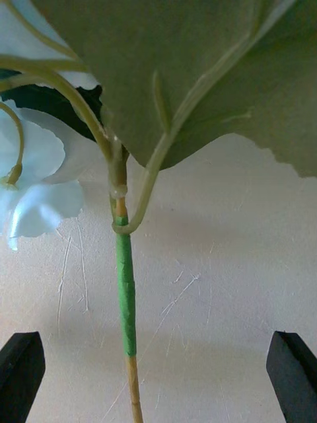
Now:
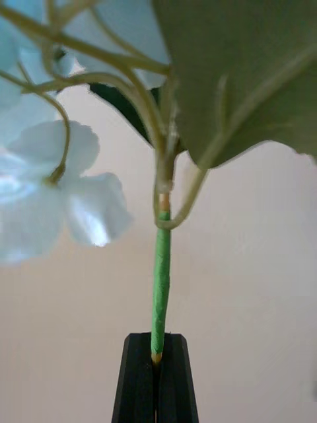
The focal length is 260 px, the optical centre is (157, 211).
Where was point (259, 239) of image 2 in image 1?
[226, 251]
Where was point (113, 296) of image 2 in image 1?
out of view
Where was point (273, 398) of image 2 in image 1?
out of view
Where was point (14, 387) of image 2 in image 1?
out of view
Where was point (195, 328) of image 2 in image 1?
out of view
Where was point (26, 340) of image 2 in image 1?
out of view
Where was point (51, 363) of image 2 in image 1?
out of view
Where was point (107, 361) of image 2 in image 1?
out of view
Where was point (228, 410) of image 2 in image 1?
out of view
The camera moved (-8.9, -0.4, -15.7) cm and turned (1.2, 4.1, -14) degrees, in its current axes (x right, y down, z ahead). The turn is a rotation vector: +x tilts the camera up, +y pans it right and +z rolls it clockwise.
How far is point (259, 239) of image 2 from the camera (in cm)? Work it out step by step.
Same point in image 1: (226, 251)
Lens distortion: small
Corrected for the turn = (226, 251) rotated by (-1.2, -4.1, 14) degrees = (195, 269)
Disparity in x = 195 − 259 = -64 px
Pixels from centre = 195 − 157 = 38 px
Depth = (focal length × move right − pixels from centre × move ahead) / disparity = (260 × (-8.9) − 38 × (-15.7)) / (-64) = (-2314 − (-596.6)) / (-64) = -1717.4 / (-64) = 26.8 cm
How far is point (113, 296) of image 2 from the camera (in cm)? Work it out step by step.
Same point in image 1: out of view, so can't triangulate
Depth by eye ≈ 26.7 cm
